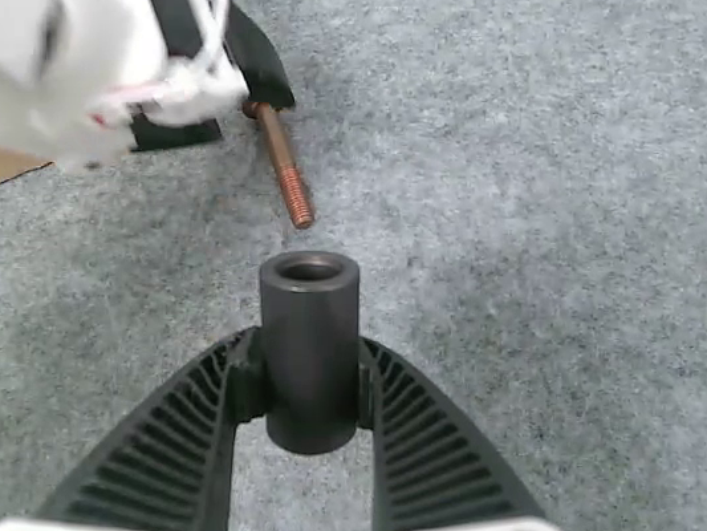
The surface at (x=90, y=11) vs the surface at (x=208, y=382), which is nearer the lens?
the surface at (x=208, y=382)
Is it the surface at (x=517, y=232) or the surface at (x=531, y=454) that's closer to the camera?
the surface at (x=531, y=454)
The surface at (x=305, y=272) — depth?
12.8 cm
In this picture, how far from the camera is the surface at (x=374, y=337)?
23.8 cm
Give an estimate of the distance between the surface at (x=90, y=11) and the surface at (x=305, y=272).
8.9 cm
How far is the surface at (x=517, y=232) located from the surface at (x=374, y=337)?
7.5 cm
